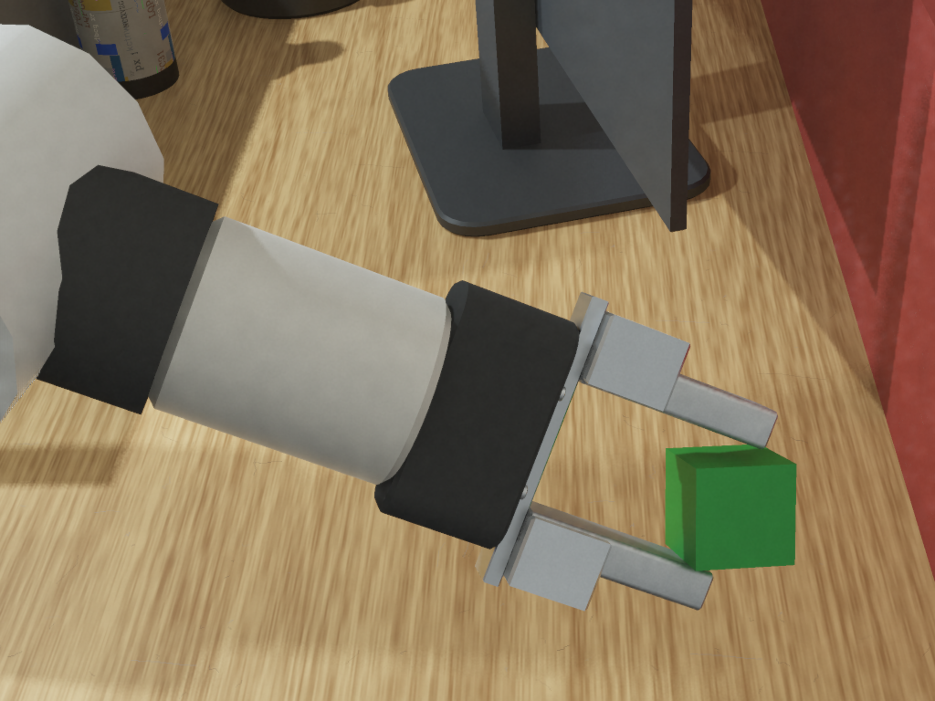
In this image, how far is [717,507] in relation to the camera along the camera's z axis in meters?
0.46

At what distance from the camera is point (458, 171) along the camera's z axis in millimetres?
872

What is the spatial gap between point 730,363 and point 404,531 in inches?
7.70

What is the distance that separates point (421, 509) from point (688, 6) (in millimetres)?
267

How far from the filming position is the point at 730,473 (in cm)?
45.9

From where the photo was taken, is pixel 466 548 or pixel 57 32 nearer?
pixel 466 548

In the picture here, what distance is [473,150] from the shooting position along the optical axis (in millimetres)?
893

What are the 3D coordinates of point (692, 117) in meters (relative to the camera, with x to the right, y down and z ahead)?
(0.148, -0.153, 0.928)

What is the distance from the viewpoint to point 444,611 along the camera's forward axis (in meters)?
0.59

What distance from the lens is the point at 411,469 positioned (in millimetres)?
443

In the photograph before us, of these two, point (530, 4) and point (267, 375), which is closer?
point (267, 375)

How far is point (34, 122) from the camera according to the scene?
0.41 metres

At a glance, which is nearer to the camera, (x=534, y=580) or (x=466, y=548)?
(x=534, y=580)

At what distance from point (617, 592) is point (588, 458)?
0.09 m

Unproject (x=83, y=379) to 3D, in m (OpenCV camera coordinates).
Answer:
(-0.114, 0.009, 0.419)

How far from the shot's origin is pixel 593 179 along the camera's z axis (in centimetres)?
85.3

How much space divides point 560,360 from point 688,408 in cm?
4.8
